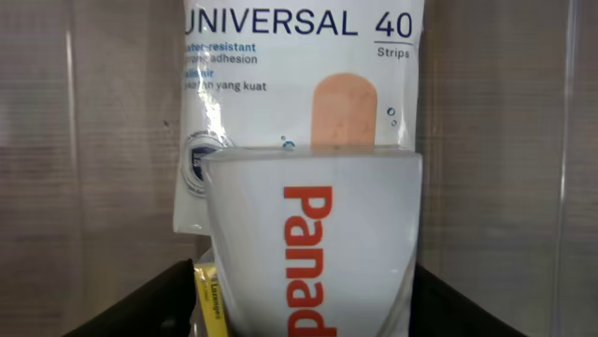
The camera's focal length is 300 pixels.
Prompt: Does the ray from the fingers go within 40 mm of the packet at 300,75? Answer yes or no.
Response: no

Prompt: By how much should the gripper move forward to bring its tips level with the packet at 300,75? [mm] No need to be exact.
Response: 19 mm

